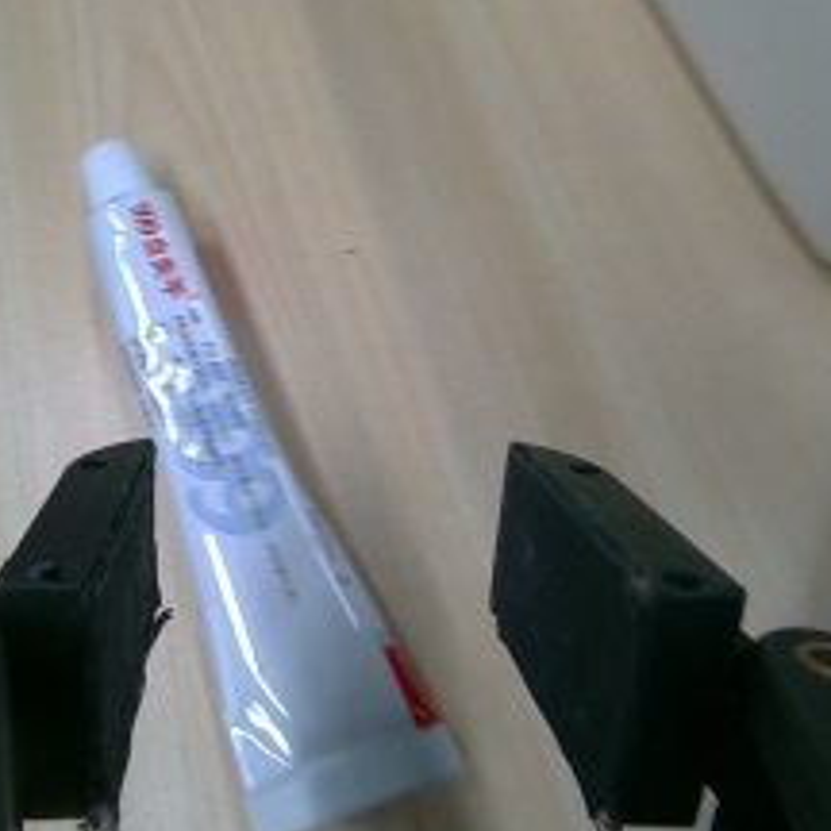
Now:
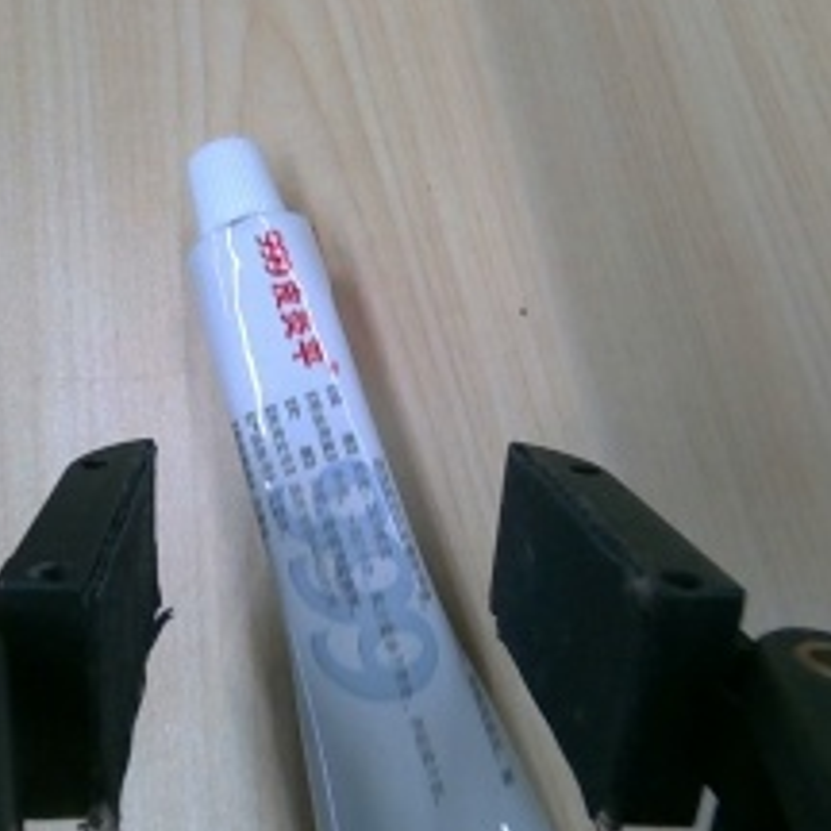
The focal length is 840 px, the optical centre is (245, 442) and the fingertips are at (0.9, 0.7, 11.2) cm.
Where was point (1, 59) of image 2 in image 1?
out of view
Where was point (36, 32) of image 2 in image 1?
out of view
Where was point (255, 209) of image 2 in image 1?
[132, 188]
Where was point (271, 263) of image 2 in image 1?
[145, 228]
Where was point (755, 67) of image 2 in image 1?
[515, 53]
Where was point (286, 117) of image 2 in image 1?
[161, 127]
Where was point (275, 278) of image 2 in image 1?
[147, 236]
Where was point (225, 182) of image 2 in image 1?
[109, 171]
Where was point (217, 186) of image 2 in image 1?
[103, 174]
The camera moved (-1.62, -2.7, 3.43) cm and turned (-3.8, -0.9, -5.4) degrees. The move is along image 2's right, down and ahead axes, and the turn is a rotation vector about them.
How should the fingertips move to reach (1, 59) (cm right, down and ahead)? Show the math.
In image 1: out of view, so can't triangulate
Depth ≈ 16.8 cm
Right of the camera = (x - centre x) * depth / focal length = (1 - 245) * 16.8 / 840 = -4.9 cm
Down from the camera = (y - centre y) * depth / focal length = (59 - 442) * 16.8 / 840 = -7.7 cm
From the fingertips = (right, down, depth) - fingertips = (-4.9, -7.7, 16.8) - (0.9, 0.7, 11.2) = (-5.8, -8.4, 5.6) cm
Would closing now pinch that exact spot? no
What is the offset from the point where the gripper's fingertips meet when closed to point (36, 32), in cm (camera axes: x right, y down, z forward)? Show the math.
In image 1: out of view, so can't triangulate
Depth ≈ 16.9 cm
Right of the camera = (x - centre x) * depth / focal length = (36 - 245) * 16.9 / 840 = -4.2 cm
Down from the camera = (y - centre y) * depth / focal length = (32 - 442) * 16.9 / 840 = -8.2 cm
From the fingertips = (right, down, depth) - fingertips = (-4.2, -8.2, 16.9) - (0.9, 0.7, 11.2) = (-5.1, -8.9, 5.7) cm
Would closing now pinch that exact spot? no
